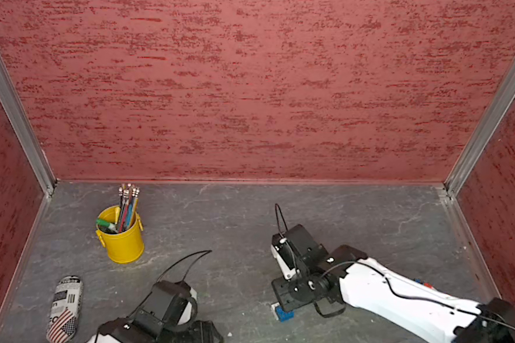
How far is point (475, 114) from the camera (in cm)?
108.7
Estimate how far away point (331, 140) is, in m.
1.146
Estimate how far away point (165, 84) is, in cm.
101.1
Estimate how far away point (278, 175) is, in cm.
125.2
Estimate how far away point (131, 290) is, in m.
1.009
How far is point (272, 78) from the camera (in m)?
0.991
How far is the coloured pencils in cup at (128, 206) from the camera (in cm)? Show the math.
Edge pixels: (128, 183), (128, 228)
Real size ≈ 10.9 cm
Apparent size = 228 - 183 = 45 px
Focal length ≈ 420 px
Depth = focal length · real size / apparent size = 420 · 10.9 / 45 = 101.7 cm
